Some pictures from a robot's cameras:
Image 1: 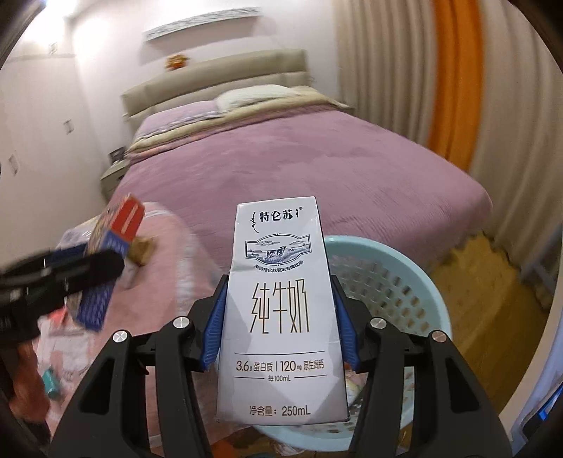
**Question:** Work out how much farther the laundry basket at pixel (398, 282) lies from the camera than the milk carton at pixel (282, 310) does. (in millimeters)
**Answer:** 173 millimetres

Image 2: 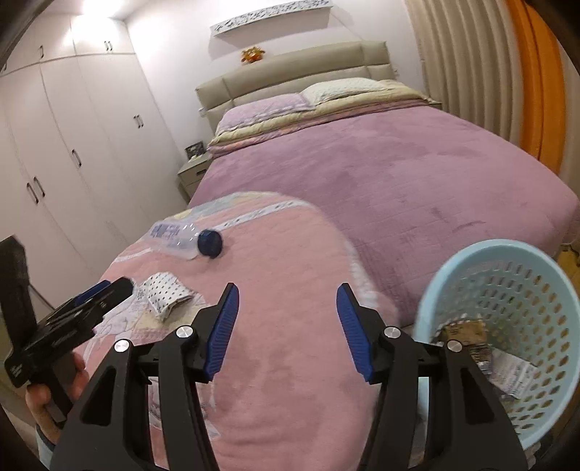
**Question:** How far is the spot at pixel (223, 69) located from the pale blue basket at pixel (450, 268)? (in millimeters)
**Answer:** 2338 millimetres

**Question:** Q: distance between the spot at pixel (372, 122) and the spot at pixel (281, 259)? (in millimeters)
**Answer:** 1228 millimetres

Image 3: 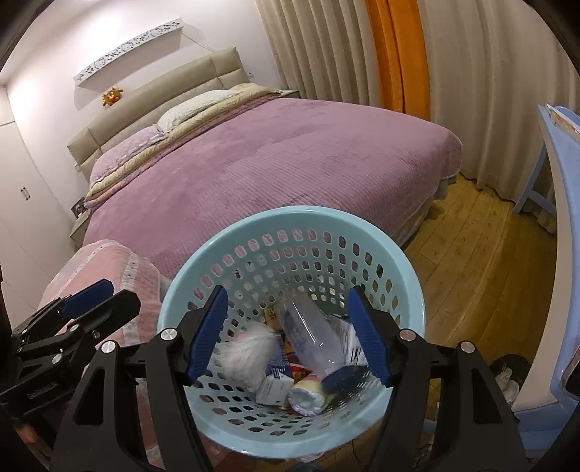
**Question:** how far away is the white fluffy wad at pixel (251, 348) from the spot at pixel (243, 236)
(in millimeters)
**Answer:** 148 millimetres

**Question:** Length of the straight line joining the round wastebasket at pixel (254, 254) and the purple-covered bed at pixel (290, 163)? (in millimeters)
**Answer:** 484 millimetres

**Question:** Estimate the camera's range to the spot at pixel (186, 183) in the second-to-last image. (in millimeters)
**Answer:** 1997 millimetres

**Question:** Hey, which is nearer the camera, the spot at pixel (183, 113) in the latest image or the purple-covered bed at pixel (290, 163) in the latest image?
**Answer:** The purple-covered bed at pixel (290, 163) in the latest image

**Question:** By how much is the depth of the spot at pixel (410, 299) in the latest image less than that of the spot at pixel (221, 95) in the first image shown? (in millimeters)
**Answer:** 1396 millimetres

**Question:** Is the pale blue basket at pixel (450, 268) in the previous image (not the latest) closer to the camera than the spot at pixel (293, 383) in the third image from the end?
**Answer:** No

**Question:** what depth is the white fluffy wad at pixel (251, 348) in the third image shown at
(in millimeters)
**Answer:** 259 millimetres

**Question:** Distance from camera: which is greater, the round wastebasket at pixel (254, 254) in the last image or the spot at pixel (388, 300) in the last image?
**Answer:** The round wastebasket at pixel (254, 254) in the last image

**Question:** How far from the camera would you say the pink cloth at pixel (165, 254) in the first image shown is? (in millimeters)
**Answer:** 283 millimetres

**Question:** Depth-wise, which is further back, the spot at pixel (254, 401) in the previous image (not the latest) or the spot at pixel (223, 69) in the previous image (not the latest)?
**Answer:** The spot at pixel (223, 69) in the previous image (not the latest)

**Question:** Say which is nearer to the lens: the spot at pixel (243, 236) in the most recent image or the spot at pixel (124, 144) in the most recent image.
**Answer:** The spot at pixel (243, 236) in the most recent image

